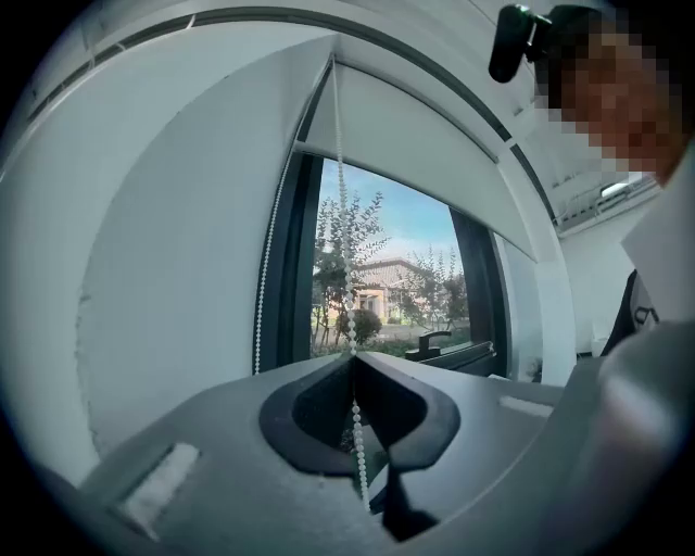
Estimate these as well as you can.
Is the point at (481, 228) more in the foreground than the point at (303, 139)?
No.
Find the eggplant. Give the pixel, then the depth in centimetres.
No eggplant visible.
the depth at the roller blind at (434, 153)?
~40.5 centimetres.
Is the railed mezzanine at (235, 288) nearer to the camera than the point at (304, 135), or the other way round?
Not in the image.
Is the gap between the camera and the point at (426, 177) smaller than 20 centimetres?
No.
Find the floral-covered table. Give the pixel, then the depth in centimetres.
Not in view.
